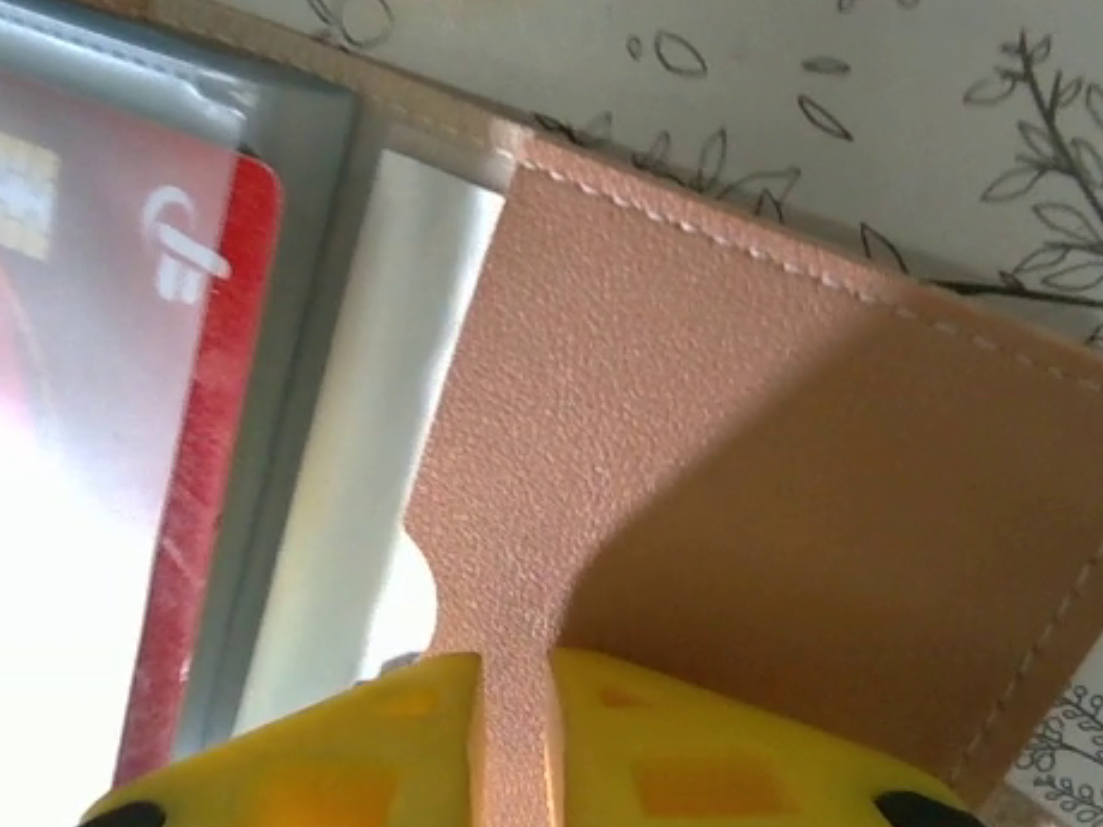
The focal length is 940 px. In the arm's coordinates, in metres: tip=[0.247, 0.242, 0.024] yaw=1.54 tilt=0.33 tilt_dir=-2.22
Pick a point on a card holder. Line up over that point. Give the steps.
Card holder: at (739, 461)
Where the gripper would land: (533, 653)
Error right in the picture ≈ 0.020 m
Error up in the picture ≈ 0.025 m
Picture right, in the arm's axes = (cos(yaw), sin(yaw)) = (cos(1.54), sin(1.54)) = (0.031, 1.000)
Picture up, in the arm's axes = (-sin(yaw), cos(yaw)) = (-1.000, 0.031)
Move = error right × picture right + error up × picture up = 0.020 × (0.031, 1.000) + 0.025 × (-1.000, 0.031) = (-0.024, 0.021) m
Target = tip + move = (0.247, 0.242) + (-0.024, 0.021) = (0.223, 0.263) m
Distance to move = √((-0.024)² + 0.021²) = 0.032 m
Lined up already (within 0.02 m)? 0.032 ≥ 0.02, so no
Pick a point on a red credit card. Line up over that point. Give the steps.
Red credit card: at (29, 267)
Where the gripper would land: (533, 653)
Error right in the picture ≈ -0.046 m
Error up in the picture ≈ 0.044 m
Picture right, in the arm's axes = (cos(yaw), sin(yaw)) = (cos(1.54), sin(1.54)) = (0.031, 1.000)
Picture up, in the arm's axes = (-sin(yaw), cos(yaw)) = (-1.000, 0.031)
Move = error right × picture right + error up × picture up = -0.046 × (0.031, 1.000) + 0.044 × (-1.000, 0.031) = (-0.045, -0.045) m
Target = tip + move = (0.247, 0.242) + (-0.045, -0.045) = (0.202, 0.197) m
Distance to move = √((-0.045)² + (-0.045)²) = 0.064 m
Lined up already (within 0.02 m)? 0.064 ≥ 0.02, so no
